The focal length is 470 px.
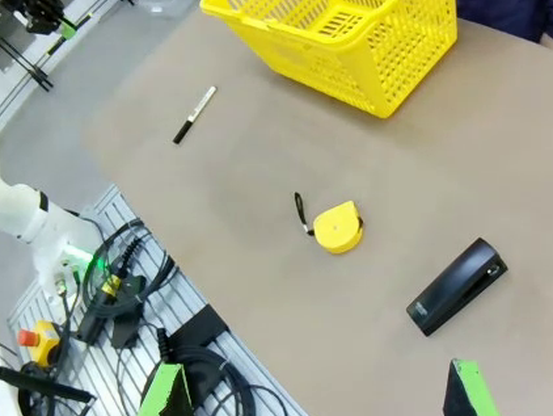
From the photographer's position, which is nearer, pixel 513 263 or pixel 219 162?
pixel 513 263

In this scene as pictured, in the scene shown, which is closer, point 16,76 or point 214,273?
point 214,273

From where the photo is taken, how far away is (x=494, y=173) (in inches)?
21.38

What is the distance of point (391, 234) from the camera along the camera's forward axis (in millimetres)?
575

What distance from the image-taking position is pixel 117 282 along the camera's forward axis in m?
0.963

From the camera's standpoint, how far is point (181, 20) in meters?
3.076

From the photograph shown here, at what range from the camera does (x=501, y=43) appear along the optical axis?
0.633 meters

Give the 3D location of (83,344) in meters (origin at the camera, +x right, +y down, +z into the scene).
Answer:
(-0.427, 0.293, 0.954)

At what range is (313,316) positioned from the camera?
1.868 ft

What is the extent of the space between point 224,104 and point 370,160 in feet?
1.131

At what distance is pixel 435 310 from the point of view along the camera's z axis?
1.512 ft

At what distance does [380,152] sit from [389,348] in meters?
0.273

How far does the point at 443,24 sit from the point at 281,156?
315 millimetres

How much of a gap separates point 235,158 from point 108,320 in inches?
18.16

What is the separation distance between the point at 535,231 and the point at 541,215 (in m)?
0.022

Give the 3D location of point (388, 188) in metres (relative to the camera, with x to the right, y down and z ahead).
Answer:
(0.146, -0.026, 0.609)

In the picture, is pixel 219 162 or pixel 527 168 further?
pixel 219 162

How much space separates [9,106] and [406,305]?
14.074ft

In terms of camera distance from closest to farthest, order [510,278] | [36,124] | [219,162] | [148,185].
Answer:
1. [510,278]
2. [219,162]
3. [148,185]
4. [36,124]

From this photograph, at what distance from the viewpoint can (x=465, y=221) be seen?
533 millimetres

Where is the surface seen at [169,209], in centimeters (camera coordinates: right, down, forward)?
(-18.3, 0.2, 80.0)

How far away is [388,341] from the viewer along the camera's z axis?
0.507m

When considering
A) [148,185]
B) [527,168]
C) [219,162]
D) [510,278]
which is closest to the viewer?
[510,278]
